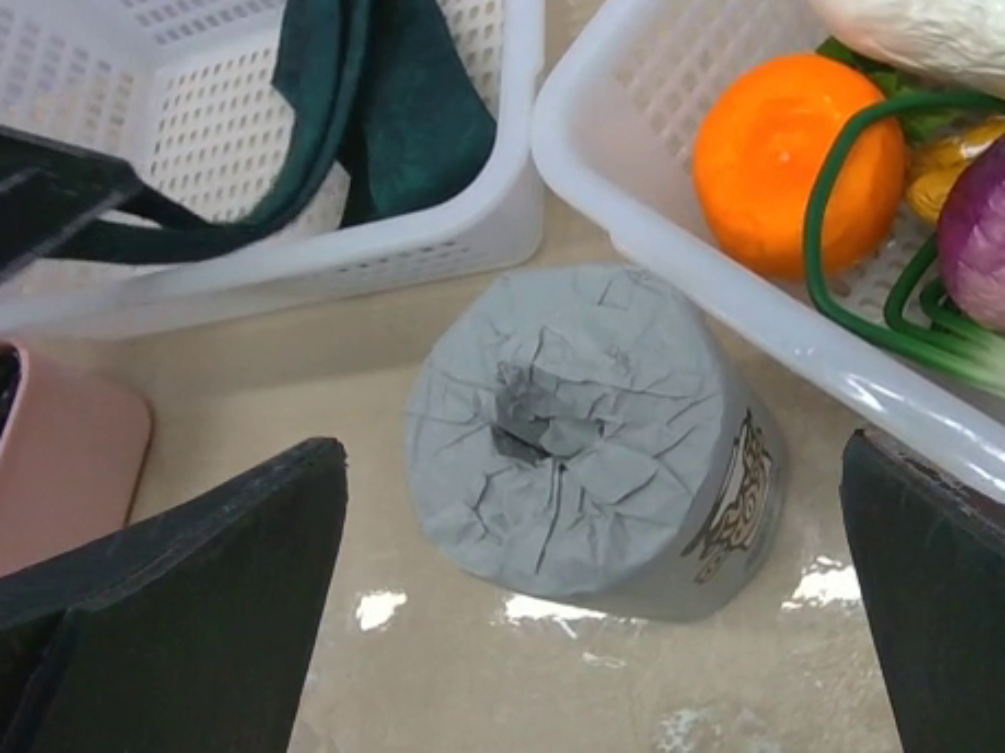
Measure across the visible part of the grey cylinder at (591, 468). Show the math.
True size ≈ 9.6 cm
Edge pixels: (563, 600), (634, 271)
Size in the image = √((634 - 563)² + (600 - 271)²) = 337 px
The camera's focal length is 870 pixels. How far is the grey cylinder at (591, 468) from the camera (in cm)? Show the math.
Depth = focal length × true size / size in the image = 870 × 9.6 / 337 = 24.8 cm
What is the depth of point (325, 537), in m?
0.14
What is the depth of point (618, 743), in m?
0.33
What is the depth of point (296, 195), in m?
0.42
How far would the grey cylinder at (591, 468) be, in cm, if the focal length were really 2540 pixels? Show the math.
Depth = focal length × true size / size in the image = 2540 × 9.6 / 337 = 72.4 cm
